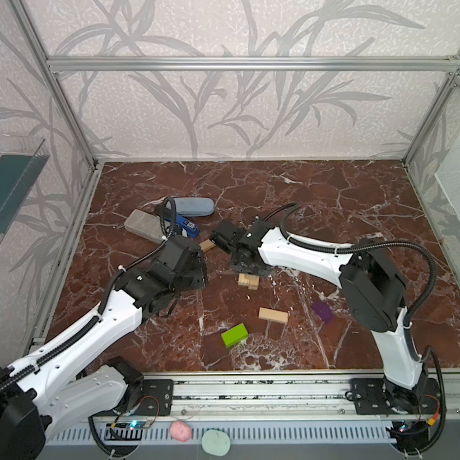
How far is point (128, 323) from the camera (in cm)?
52.6
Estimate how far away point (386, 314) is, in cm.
51.3
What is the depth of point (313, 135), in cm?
121.0
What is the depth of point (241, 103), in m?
1.107
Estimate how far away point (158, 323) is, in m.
0.866
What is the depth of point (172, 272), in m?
0.607
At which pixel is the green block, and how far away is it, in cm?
(237, 334), 82.6 cm
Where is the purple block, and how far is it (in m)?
(326, 313), 0.879 m
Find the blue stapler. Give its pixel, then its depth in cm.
(165, 213), 103.9 cm
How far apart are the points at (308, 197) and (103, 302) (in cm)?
77.7
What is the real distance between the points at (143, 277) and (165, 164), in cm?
71.1
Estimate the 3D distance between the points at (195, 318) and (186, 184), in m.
0.470
